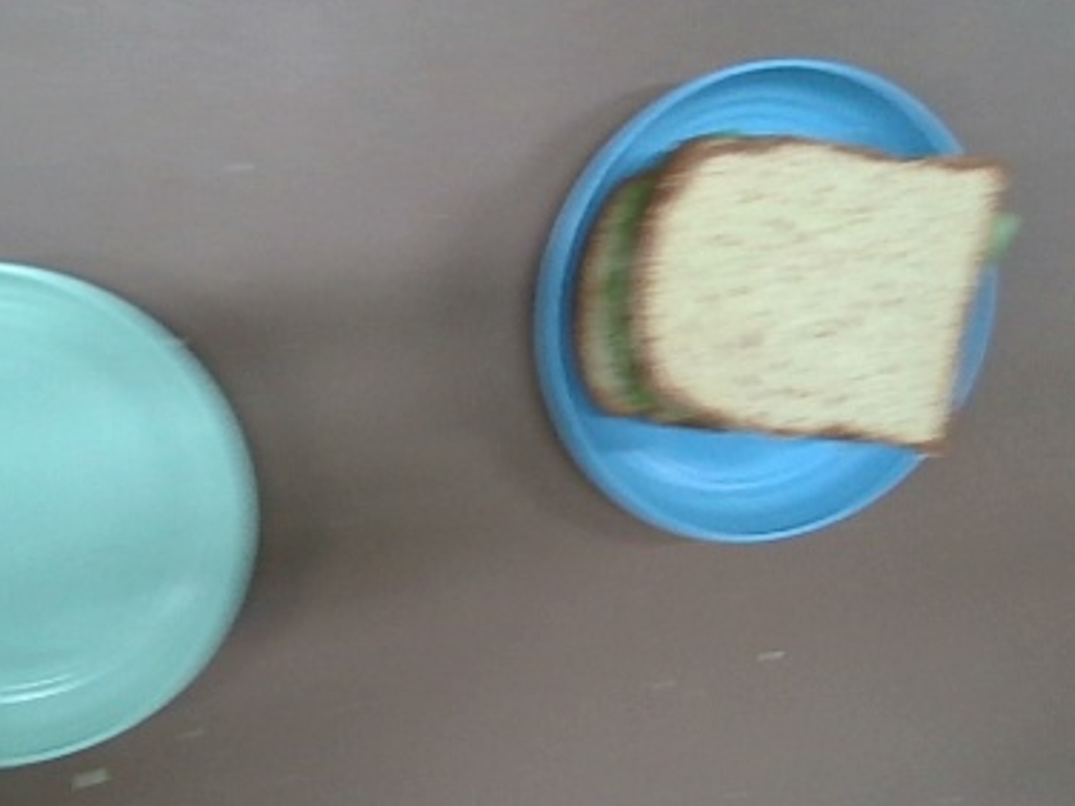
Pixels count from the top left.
To slip past the blue plate at <719, 487> without contact, should the gripper travel along the left or right part of the frame?
Answer:
left
In which direction, left or right, would the blue plate at <719, 487> travel across the frame if it were taken away from the middle?
Answer:
right
